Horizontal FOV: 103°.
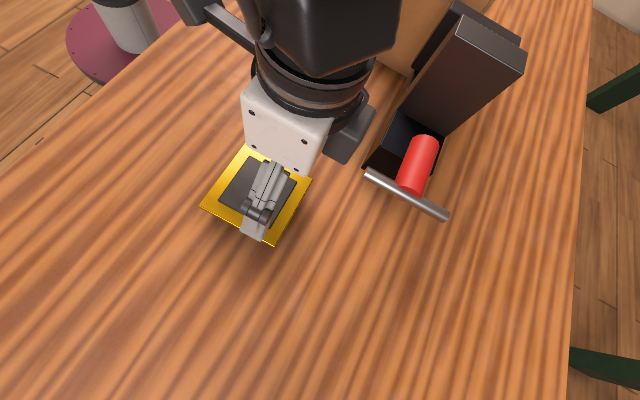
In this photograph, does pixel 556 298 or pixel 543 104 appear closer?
pixel 556 298

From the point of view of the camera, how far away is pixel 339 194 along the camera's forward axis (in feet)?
1.376

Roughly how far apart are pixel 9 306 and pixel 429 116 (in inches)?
22.84

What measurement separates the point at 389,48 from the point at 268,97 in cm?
6.6

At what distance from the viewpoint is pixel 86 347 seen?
292 millimetres

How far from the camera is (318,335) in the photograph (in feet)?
1.139

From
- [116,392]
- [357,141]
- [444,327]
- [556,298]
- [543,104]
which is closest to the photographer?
[357,141]

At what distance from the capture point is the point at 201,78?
433 mm

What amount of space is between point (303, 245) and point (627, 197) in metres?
2.437

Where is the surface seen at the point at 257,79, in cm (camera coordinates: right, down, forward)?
(-3.5, -6.7, 14.2)

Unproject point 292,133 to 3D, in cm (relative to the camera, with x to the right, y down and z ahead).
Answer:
(-1.6, -3.8, 14.4)

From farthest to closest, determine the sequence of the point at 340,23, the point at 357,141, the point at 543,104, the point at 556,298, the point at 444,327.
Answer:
the point at 543,104 > the point at 556,298 > the point at 444,327 > the point at 357,141 > the point at 340,23

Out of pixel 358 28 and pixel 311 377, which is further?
pixel 311 377

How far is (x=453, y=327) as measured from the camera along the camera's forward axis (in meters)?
0.390

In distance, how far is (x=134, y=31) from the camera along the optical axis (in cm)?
88.9

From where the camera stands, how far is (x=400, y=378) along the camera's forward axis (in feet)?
1.155

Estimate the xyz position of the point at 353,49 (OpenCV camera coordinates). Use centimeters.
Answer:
(1.4, -6.5, 11.0)

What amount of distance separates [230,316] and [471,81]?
0.425 m

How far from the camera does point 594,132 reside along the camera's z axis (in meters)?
1.822

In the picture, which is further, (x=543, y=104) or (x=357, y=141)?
(x=543, y=104)

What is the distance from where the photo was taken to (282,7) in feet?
0.312

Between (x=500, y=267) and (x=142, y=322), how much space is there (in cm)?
54.7

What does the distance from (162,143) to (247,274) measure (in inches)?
9.28
